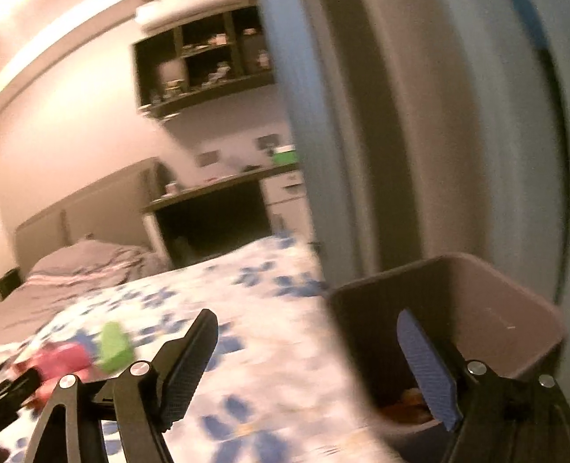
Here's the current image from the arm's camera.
the bin at column 463, row 308 or point column 343, row 195 in front:
The bin at column 463, row 308
